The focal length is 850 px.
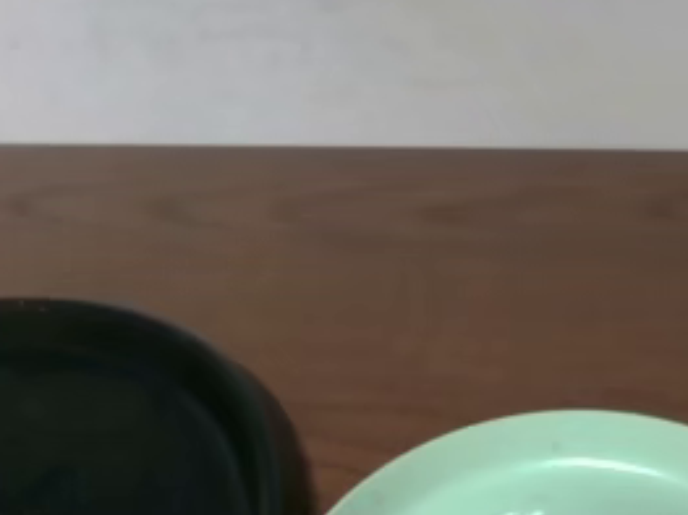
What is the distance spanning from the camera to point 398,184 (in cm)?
58.4

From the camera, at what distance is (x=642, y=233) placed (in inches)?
19.17

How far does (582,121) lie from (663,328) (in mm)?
222

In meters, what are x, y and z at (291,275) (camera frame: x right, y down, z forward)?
(-0.028, 0.011, 0.495)

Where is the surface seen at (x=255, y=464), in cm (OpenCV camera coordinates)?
(-3.3, 8.1, 33.9)

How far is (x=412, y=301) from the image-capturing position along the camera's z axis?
1.498 feet

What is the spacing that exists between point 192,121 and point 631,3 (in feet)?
1.108

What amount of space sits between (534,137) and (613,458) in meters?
0.335

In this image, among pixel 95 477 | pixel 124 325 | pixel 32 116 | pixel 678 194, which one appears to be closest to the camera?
pixel 95 477

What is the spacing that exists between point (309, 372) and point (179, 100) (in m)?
0.328

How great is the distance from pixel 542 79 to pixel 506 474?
0.341 metres

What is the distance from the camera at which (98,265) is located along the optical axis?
536 millimetres

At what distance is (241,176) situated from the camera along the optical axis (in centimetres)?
62.7

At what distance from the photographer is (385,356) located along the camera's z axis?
0.417 meters

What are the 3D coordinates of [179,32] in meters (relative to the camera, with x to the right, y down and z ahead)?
(-0.116, -0.163, 0.639)

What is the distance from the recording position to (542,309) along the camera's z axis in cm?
43.3

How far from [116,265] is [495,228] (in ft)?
0.755

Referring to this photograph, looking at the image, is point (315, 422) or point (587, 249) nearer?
point (315, 422)

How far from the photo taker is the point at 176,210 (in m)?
0.591

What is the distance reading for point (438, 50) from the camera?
0.589 metres

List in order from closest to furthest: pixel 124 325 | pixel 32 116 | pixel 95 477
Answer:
pixel 95 477 < pixel 124 325 < pixel 32 116

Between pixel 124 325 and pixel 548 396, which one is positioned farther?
pixel 124 325

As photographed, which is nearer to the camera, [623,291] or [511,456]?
[511,456]
